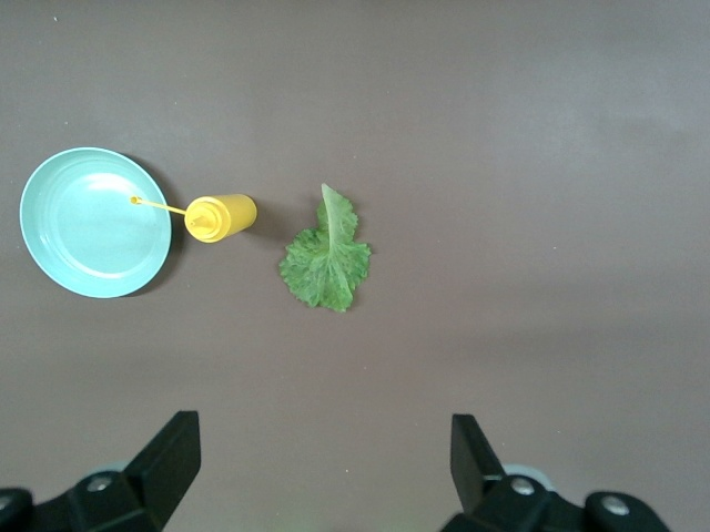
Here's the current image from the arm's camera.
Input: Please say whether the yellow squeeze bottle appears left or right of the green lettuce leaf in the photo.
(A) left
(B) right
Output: (A)
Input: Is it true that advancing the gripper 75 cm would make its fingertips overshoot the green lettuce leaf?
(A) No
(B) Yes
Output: (B)
